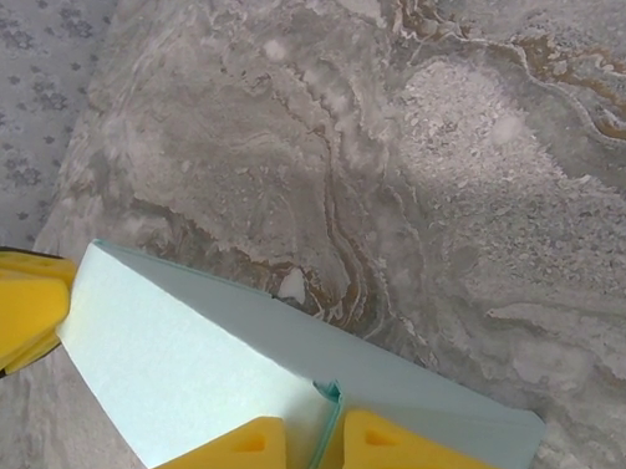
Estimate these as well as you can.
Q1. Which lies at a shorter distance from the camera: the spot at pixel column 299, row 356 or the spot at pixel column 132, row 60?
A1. The spot at pixel column 299, row 356.

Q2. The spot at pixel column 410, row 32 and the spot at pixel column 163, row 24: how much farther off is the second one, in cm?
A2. 27.5 centimetres.

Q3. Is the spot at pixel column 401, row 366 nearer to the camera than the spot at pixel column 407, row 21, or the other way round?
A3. The spot at pixel column 401, row 366.

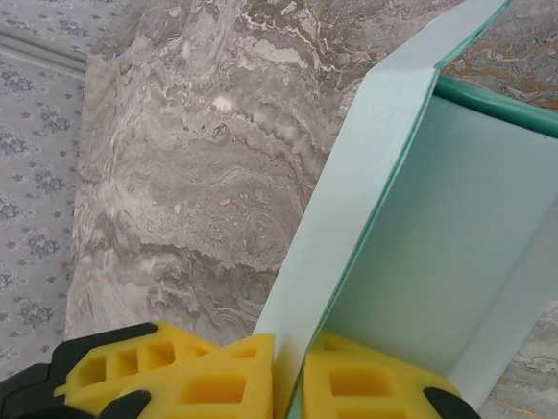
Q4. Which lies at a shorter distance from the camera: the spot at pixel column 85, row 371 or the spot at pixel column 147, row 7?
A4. The spot at pixel column 85, row 371.

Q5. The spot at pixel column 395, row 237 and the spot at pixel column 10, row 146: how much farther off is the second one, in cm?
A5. 57.0 centimetres.

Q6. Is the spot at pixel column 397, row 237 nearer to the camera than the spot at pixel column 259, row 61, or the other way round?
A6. The spot at pixel column 397, row 237.

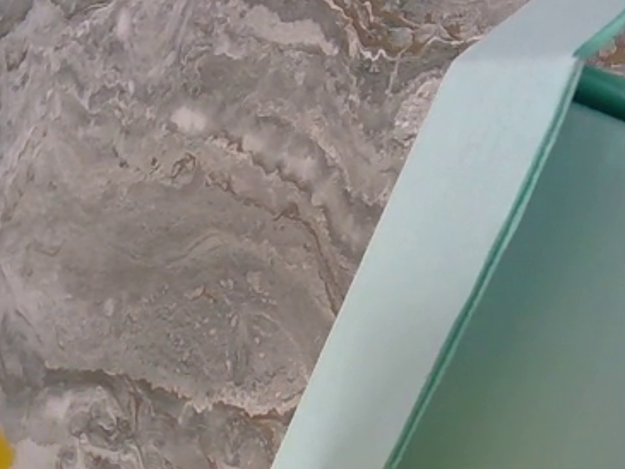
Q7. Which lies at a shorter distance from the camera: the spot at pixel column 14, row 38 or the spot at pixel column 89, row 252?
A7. The spot at pixel column 89, row 252.

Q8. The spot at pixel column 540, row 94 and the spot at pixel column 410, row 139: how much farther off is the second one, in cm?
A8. 17.0 centimetres.

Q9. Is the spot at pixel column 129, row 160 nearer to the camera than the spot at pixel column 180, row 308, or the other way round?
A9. The spot at pixel column 180, row 308.

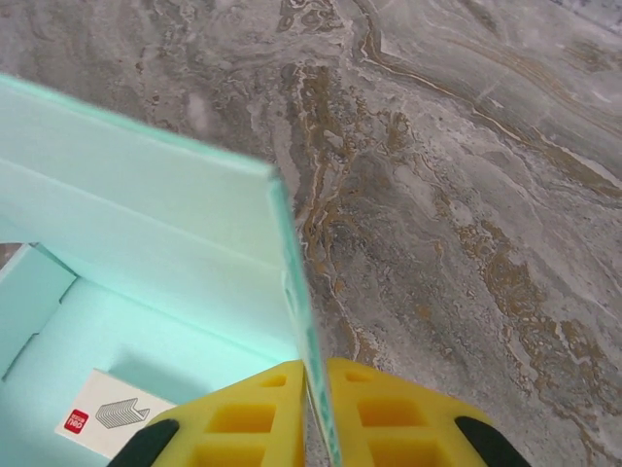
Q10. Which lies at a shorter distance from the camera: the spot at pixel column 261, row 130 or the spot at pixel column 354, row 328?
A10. The spot at pixel column 354, row 328.

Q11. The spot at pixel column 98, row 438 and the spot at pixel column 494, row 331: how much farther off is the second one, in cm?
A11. 3.4 centimetres.

